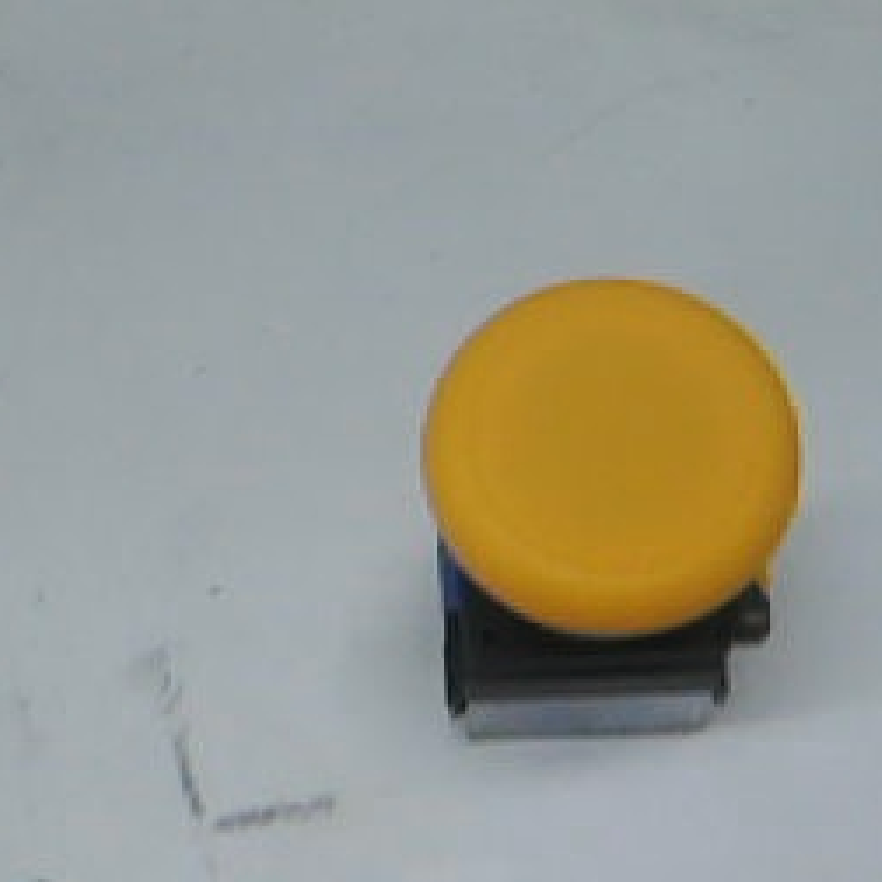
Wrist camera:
Width-wise, the yellow cap at pixel 610,449 comes in at 37 mm.
Relative to the camera, the yellow cap at pixel 610,449 sits at a depth of 168 mm.
